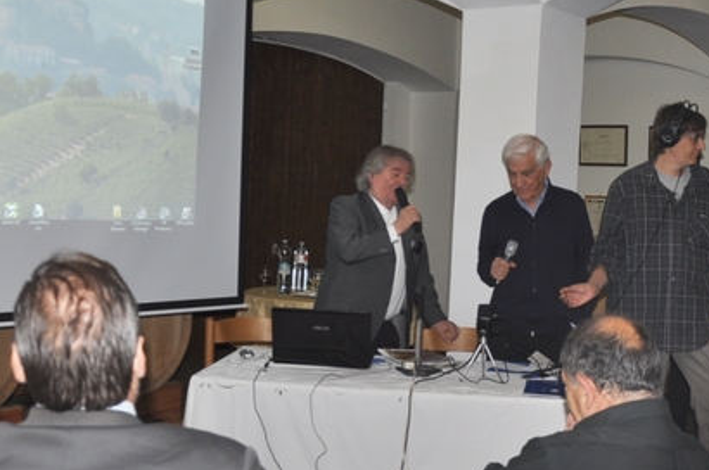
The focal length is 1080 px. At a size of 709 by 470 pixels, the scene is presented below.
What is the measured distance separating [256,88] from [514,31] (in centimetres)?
345

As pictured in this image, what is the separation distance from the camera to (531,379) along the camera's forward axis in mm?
3883

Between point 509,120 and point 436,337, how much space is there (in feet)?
4.72

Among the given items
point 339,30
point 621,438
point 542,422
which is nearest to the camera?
point 621,438

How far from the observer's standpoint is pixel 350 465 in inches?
149

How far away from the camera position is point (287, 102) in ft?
29.3

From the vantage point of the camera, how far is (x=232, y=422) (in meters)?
3.84

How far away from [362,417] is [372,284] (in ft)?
2.93

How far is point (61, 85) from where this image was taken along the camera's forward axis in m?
3.90

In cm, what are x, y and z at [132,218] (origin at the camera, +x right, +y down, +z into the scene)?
(-86, -6, 415)

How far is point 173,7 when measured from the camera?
4189mm

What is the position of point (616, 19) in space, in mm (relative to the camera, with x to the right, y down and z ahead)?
(2244, -1845, 9204)

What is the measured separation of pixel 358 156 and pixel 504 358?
18.8 ft

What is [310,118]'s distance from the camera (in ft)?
30.2

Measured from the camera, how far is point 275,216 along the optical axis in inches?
349

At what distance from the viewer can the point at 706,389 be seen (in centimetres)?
458

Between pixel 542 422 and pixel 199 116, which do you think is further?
pixel 199 116

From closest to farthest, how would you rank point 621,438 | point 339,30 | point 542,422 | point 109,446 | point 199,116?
point 109,446, point 621,438, point 542,422, point 199,116, point 339,30

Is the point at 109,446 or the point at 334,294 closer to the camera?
the point at 109,446

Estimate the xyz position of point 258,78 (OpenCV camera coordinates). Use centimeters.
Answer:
(-77, -126, 863)

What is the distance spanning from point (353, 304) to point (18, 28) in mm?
1743

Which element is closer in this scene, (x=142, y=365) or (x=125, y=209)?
(x=142, y=365)

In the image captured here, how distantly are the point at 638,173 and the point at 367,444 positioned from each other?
5.71 ft
